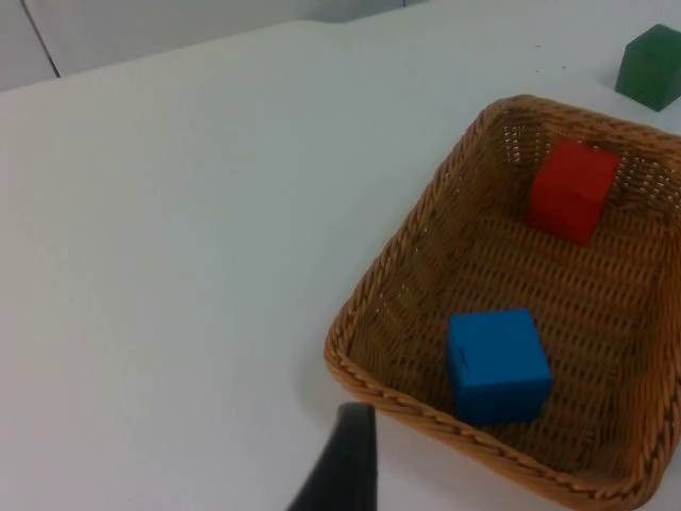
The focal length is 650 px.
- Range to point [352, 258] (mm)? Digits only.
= 516
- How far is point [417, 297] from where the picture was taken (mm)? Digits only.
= 460
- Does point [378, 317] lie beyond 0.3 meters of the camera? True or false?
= True
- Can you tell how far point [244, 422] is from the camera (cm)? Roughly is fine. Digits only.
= 43
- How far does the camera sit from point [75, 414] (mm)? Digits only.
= 445
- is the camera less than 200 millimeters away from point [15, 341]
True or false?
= False
